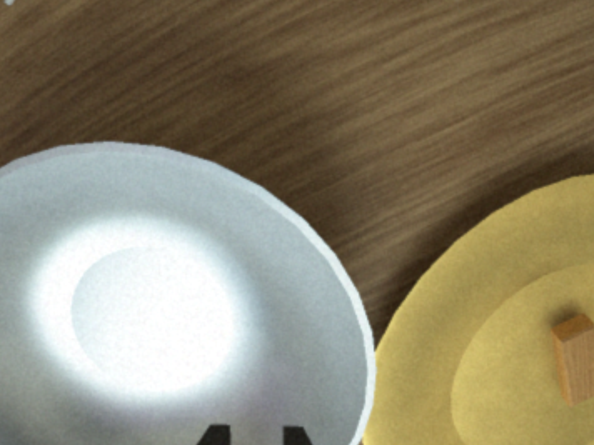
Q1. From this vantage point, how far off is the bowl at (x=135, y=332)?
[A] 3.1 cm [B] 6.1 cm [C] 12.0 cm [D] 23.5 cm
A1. [D] 23.5 cm

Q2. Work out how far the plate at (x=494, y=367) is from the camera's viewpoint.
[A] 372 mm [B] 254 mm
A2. [B] 254 mm

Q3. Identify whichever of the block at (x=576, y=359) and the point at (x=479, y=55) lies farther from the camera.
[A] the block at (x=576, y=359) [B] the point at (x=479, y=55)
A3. [A] the block at (x=576, y=359)

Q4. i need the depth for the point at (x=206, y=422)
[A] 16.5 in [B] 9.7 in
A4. [B] 9.7 in

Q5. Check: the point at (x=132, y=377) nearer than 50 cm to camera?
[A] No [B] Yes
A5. [B] Yes

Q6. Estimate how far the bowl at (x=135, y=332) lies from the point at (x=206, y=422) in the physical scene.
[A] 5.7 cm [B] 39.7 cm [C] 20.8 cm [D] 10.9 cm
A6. [A] 5.7 cm

